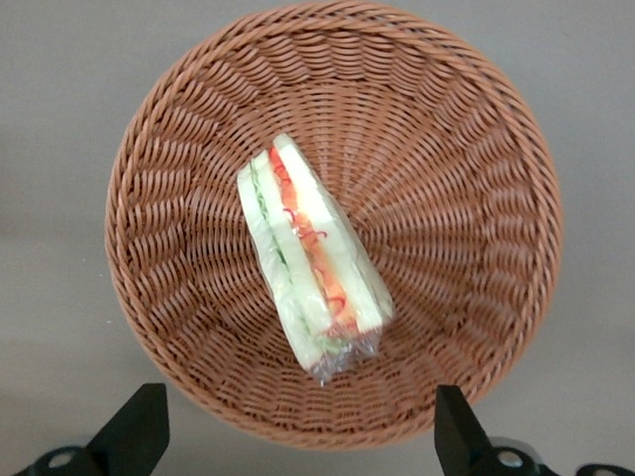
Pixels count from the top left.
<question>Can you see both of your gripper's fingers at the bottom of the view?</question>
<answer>Yes, both are visible</answer>
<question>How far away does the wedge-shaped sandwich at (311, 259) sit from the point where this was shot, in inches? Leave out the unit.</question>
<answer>9.7</answer>
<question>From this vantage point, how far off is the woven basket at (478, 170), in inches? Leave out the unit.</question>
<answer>12.4</answer>
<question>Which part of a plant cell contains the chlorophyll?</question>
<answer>The chloroplasts</answer>
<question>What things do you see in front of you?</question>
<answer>I see a wrapped sandwich in a round woven basket, with my black gripper fingers at the bottom edge.</answer>
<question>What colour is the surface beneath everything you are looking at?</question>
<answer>Plain grey</answer>
